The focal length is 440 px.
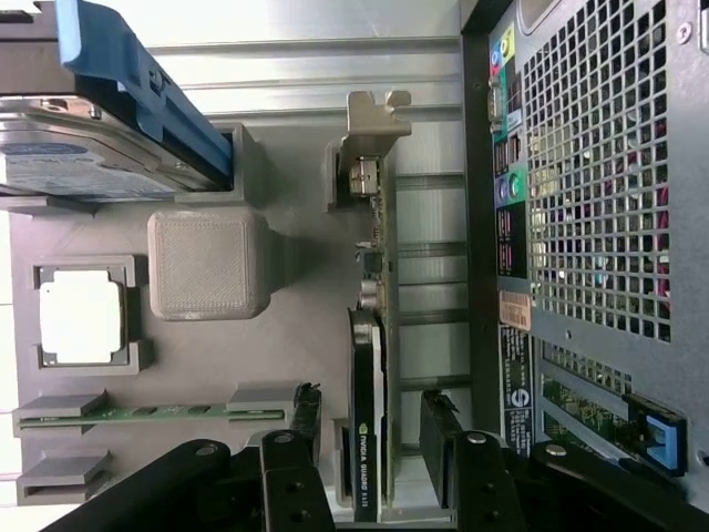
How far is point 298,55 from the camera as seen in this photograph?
251 millimetres

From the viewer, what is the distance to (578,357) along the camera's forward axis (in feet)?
0.557

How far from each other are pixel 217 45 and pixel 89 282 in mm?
151

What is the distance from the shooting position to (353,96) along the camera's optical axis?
12.7cm

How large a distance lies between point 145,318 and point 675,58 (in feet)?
0.838

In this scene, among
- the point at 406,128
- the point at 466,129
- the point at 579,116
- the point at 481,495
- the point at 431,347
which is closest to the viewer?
the point at 481,495

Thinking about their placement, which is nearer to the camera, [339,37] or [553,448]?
[553,448]

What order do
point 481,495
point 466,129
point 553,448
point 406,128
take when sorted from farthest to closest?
point 466,129, point 406,128, point 553,448, point 481,495

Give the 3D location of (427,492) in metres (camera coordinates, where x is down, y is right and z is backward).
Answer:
(0.134, 0.044, -0.262)

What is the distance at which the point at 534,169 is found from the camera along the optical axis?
19.2cm

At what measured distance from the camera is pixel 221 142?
0.638ft

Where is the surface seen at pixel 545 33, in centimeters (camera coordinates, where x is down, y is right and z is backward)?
(-9.7, 7.8, -17.6)

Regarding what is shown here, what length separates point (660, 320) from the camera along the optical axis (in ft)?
0.390

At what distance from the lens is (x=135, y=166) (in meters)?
0.158

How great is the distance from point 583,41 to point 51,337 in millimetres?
278

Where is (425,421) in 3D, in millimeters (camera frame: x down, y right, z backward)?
(48, 23, -139)

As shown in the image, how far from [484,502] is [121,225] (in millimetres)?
235

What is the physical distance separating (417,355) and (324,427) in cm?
6.9

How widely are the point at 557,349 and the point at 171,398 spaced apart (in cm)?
21.3

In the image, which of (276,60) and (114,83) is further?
(276,60)

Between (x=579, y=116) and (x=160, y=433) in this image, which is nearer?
(x=579, y=116)

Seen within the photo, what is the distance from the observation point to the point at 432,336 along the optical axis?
0.851 ft

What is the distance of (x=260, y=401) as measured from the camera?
229 millimetres
